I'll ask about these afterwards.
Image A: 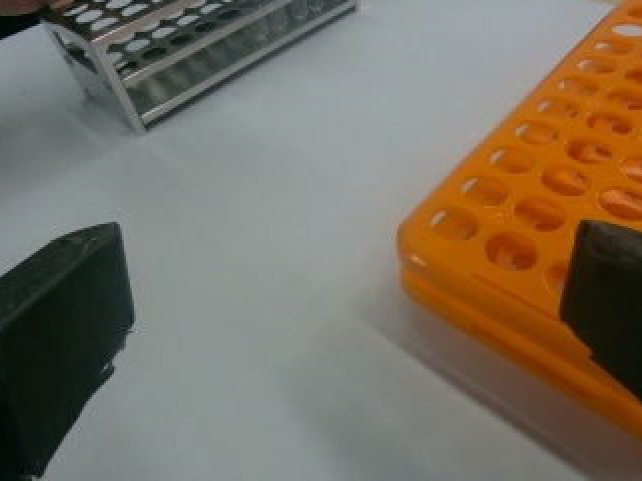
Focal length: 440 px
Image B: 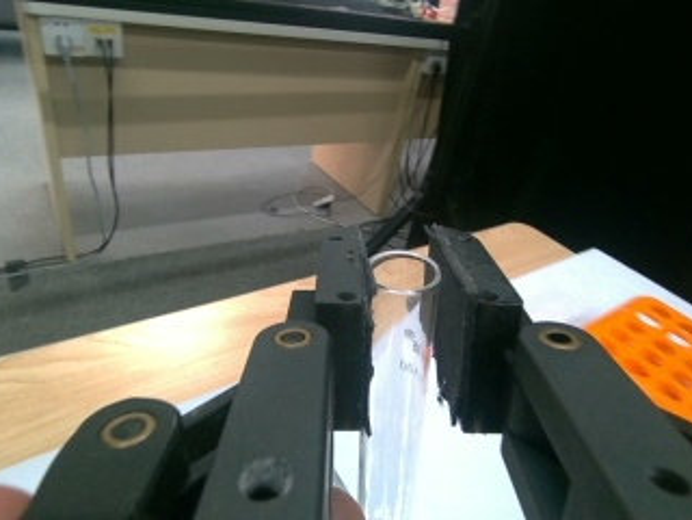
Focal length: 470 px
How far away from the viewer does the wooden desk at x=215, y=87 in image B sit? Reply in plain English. Its depth is about 54.2 inches.
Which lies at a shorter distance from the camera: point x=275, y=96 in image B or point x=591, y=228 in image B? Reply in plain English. That's point x=591, y=228 in image B.
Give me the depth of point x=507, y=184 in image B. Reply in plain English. Roughly 55.3 inches.
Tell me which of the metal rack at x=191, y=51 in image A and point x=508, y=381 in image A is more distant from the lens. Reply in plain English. The metal rack at x=191, y=51 in image A is further.
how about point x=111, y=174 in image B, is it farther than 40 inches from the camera yes
